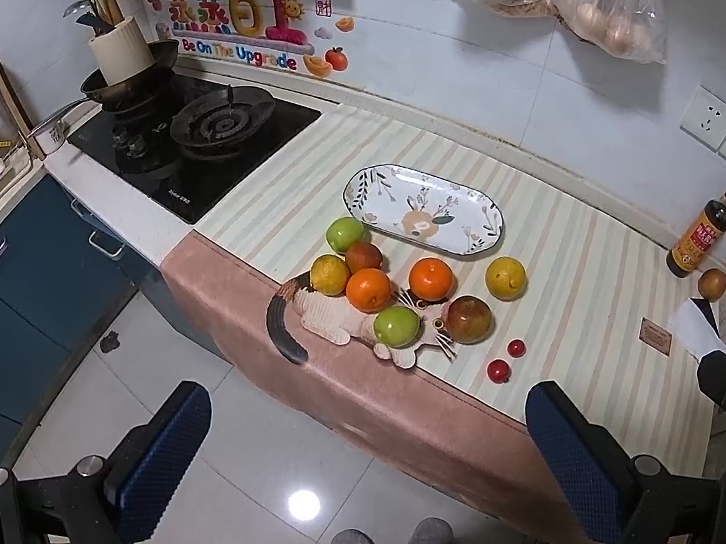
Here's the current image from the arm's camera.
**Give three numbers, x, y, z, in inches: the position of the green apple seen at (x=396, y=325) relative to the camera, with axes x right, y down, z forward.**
1.5, 2.7, 19.6

